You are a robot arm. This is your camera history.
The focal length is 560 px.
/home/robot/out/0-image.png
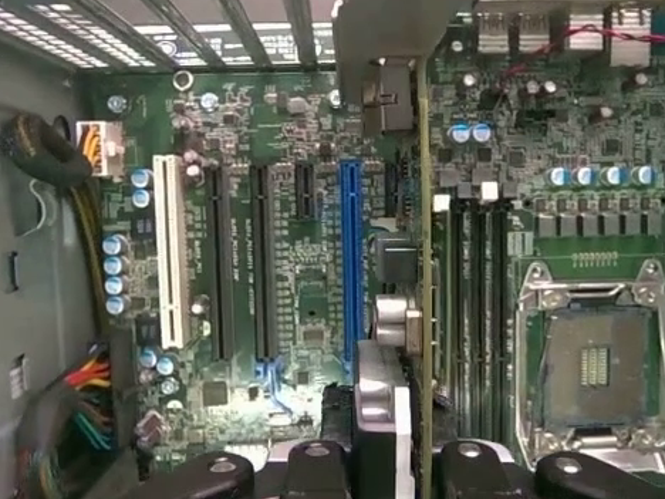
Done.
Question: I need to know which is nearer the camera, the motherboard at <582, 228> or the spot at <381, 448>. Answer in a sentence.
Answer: Between the spot at <381, 448> and the motherboard at <582, 228>, the nearer to the camera turns out to be the spot at <381, 448>.

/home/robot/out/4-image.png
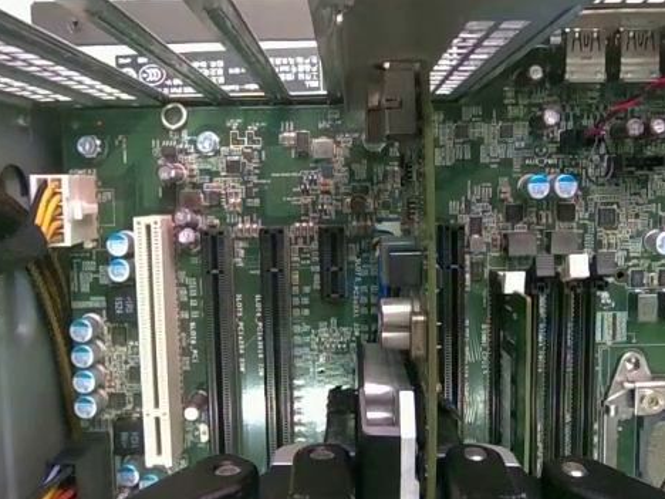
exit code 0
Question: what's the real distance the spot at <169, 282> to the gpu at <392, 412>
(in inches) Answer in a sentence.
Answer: From the spot at <169, 282> to the gpu at <392, 412> it is 4.2 inches.

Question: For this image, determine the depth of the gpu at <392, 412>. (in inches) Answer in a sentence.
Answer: The gpu at <392, 412> is at a depth of 4.5 inches.

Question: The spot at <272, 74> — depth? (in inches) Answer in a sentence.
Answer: The spot at <272, 74> has a depth from the camera of 6.0 inches.

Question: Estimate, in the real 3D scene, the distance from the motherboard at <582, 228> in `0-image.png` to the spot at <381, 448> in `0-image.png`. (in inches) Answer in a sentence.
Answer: The motherboard at <582, 228> in `0-image.png` and the spot at <381, 448> in `0-image.png` sit about 7.3 inches from each other.

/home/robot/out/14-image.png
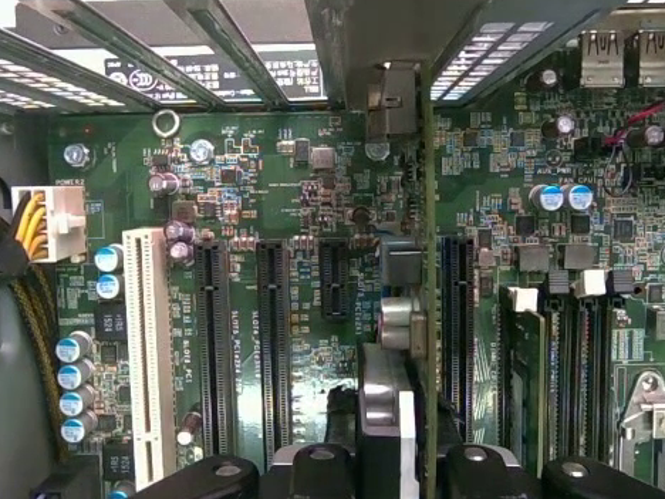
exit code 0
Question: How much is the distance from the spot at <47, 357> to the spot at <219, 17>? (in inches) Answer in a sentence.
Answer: A straight line from the spot at <47, 357> to the spot at <219, 17> would be 5.8 inches long.

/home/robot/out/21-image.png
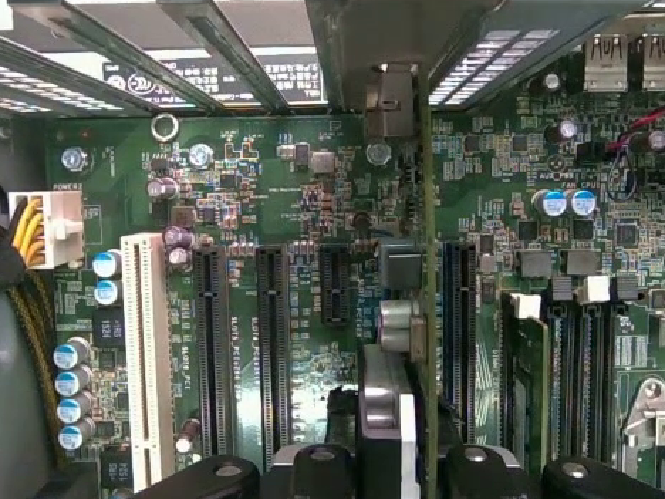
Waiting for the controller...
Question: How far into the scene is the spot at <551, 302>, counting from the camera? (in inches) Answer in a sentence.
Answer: The distance from the camera to the spot at <551, 302> is 6.7 inches.

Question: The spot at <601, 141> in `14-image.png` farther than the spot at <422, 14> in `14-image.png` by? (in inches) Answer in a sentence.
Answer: Subtracting the depth of the spot at <422, 14> in `14-image.png` from that of the spot at <601, 141> in `14-image.png` gives 3.1 inches.

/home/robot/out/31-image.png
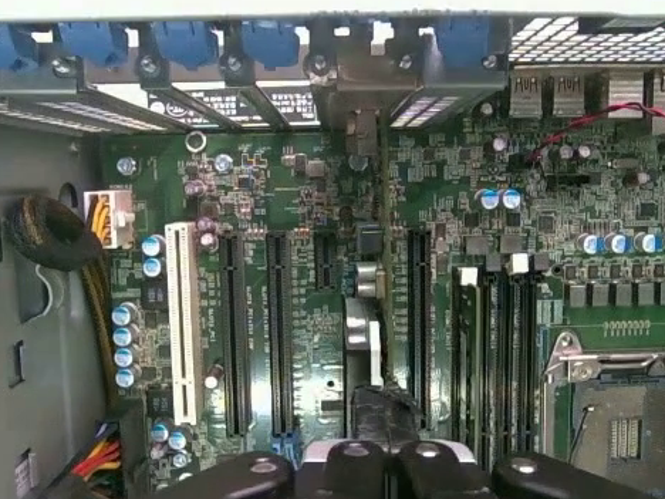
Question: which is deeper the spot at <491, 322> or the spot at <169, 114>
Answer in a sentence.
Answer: Seen from the camera, of the spot at <491, 322> and the spot at <169, 114> the further one is the spot at <491, 322>.

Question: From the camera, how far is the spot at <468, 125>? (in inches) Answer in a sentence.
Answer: The spot at <468, 125> appears at a camera distance of 9.4 inches.

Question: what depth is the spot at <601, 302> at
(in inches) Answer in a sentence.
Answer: The camera sees the spot at <601, 302> at a depth of 9.5 inches.

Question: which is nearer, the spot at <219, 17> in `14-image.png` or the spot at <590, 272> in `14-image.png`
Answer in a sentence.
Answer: The spot at <219, 17> in `14-image.png` and the spot at <590, 272> in `14-image.png` differ in depth, and the closer of them is the spot at <219, 17> in `14-image.png`.

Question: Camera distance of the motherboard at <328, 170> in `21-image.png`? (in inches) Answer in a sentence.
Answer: The distance between the lens and the motherboard at <328, 170> in `21-image.png` is 7.2 inches.

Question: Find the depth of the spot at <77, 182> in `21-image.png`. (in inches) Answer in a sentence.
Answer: Judging by eye, the spot at <77, 182> in `21-image.png` is 7.3 inches from the camera.

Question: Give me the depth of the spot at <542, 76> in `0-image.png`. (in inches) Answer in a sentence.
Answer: Measured from the camera, the spot at <542, 76> in `0-image.png` is 9.9 inches away.

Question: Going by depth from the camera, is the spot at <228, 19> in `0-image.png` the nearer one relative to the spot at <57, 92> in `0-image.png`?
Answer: yes

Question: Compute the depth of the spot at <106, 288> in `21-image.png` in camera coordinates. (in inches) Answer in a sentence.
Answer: The range from the camera to the spot at <106, 288> in `21-image.png` is 7.2 inches.

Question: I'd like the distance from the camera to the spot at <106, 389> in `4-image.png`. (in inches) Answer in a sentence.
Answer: The distance from the camera to the spot at <106, 389> in `4-image.png` comes out to 8.1 inches.

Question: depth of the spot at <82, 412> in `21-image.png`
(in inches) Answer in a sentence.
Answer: From the lens, the spot at <82, 412> in `21-image.png` is about 7.4 inches away.

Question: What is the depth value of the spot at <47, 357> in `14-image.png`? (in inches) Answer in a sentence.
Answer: The spot at <47, 357> in `14-image.png` has a depth from the camera of 7.5 inches.

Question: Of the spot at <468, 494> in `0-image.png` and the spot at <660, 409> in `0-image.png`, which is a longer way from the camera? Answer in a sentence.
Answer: Between the spot at <468, 494> in `0-image.png` and the spot at <660, 409> in `0-image.png`, the object deeper in the scene is the spot at <660, 409> in `0-image.png`.

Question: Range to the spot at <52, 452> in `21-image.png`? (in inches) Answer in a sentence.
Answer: The camera is separated from the spot at <52, 452> in `21-image.png` by 7.8 inches.

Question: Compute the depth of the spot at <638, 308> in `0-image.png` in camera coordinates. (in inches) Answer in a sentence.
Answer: The spot at <638, 308> in `0-image.png` appears at a camera distance of 10.3 inches.

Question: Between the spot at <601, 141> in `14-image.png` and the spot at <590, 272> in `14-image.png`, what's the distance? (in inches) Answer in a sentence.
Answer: The segment joining the spot at <601, 141> in `14-image.png` and the spot at <590, 272> in `14-image.png` has a length of 1.6 inches.

